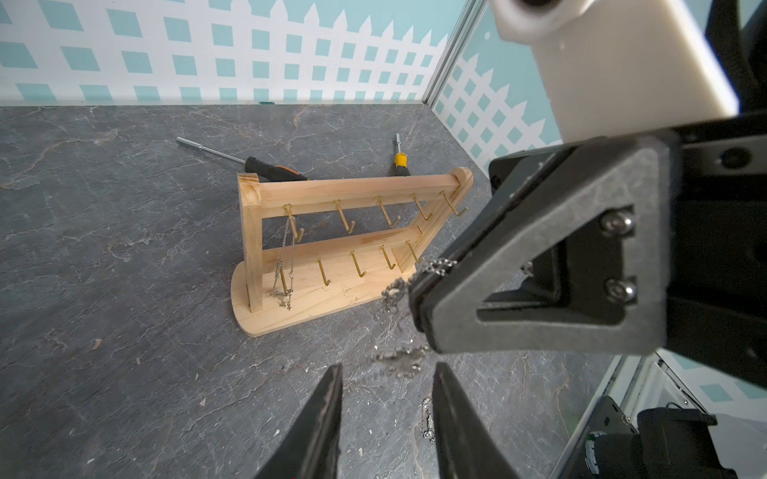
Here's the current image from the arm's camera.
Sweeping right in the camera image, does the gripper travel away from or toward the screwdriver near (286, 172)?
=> Away from
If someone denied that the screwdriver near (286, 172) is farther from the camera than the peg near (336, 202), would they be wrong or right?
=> Wrong
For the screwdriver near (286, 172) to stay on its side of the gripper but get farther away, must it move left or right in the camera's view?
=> Left
